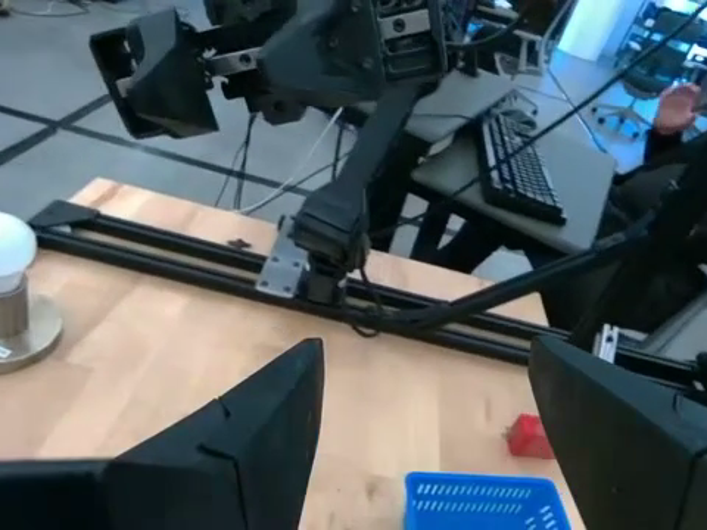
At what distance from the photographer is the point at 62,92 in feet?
9.294

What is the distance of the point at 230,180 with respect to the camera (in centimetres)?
250.0

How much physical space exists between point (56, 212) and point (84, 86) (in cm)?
279.3

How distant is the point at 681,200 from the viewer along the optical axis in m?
0.478

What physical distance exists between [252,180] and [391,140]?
203.4cm

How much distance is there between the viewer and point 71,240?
2.059ft

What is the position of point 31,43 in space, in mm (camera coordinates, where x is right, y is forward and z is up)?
(-2120, 3260, 1464)

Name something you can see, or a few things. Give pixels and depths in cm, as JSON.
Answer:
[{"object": "flat bright-blue tray", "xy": [479, 499], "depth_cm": 45.1}]

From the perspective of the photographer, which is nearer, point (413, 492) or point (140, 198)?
point (413, 492)

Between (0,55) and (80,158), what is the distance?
4.336 feet

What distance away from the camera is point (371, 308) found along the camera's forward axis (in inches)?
25.46

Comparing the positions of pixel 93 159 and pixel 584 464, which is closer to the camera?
pixel 584 464

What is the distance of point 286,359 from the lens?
0.093m

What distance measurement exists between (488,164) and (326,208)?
0.463 meters

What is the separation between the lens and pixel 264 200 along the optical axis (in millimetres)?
2407

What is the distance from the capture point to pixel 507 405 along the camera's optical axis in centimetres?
59.0

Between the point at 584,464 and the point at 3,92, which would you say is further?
the point at 3,92

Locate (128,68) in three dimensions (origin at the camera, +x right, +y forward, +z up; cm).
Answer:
(-12.1, 26.3, 10.6)
